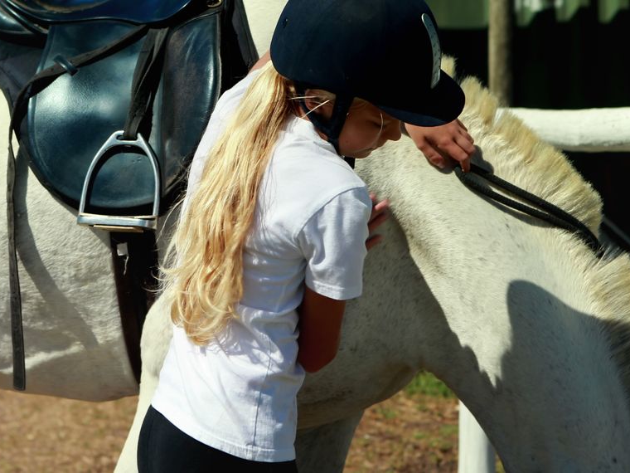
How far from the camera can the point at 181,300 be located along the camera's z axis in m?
1.63

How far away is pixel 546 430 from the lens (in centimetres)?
191

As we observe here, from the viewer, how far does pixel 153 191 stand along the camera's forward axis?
204 cm

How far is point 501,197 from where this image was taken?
196 centimetres

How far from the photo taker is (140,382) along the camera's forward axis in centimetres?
220

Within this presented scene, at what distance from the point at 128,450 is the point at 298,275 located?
0.73 metres

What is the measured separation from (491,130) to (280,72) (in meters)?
0.69

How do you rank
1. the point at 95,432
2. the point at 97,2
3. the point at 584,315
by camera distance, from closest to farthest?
the point at 584,315 < the point at 97,2 < the point at 95,432

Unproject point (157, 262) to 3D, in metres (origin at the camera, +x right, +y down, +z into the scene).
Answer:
(-0.36, 0.06, 2.12)

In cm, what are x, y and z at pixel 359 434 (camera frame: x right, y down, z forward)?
(24, 105, 484)

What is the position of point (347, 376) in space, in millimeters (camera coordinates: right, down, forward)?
(73, 313, 2040)

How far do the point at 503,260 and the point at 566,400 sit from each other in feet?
1.04

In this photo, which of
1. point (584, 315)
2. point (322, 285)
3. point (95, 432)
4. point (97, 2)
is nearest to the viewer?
point (322, 285)

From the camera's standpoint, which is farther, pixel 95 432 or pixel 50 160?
pixel 95 432

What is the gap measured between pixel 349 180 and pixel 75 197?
0.90 m

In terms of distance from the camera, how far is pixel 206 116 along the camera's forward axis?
198 cm

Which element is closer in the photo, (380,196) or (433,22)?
(433,22)

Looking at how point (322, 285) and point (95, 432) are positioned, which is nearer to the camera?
point (322, 285)

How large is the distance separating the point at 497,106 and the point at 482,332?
21.5 inches

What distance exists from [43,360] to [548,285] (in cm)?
127

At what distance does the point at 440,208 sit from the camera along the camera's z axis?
1.97 m

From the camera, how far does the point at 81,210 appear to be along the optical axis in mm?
2085

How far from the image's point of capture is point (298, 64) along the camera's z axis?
152 centimetres
